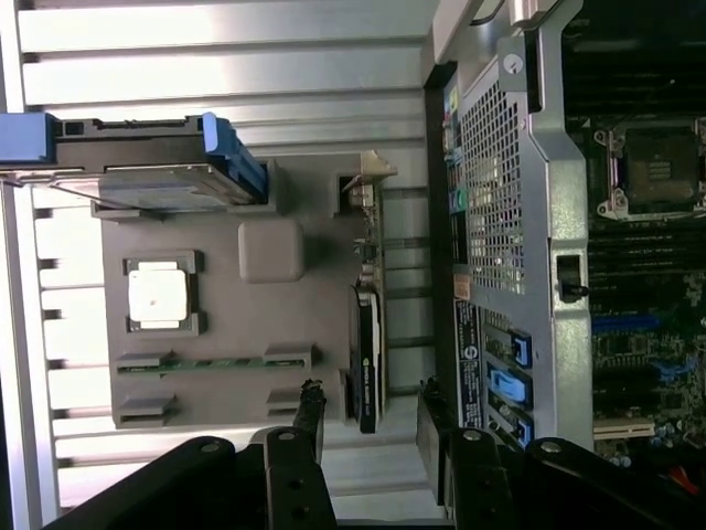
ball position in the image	no ball visible
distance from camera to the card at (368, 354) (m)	0.267
